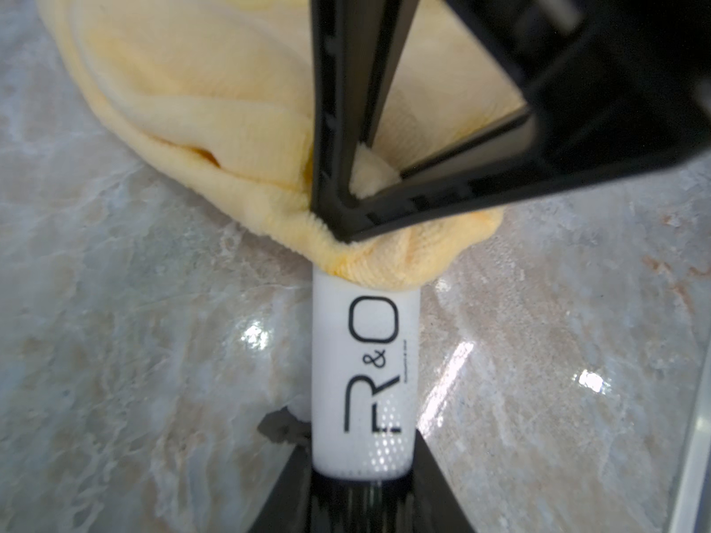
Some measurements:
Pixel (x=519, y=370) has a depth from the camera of 11.8 centimeters.
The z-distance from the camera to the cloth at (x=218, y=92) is 9.9 centimeters.
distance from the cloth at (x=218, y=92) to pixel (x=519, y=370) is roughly 14.5 centimeters
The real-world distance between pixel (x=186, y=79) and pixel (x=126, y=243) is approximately 5.5 centimeters.
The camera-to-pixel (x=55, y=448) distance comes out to 8.8 centimeters.
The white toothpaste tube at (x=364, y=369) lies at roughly 7.9 centimeters from the camera.
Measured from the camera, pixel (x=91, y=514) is 8.5 centimeters away.
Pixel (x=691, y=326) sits 13.8 centimeters from the camera.
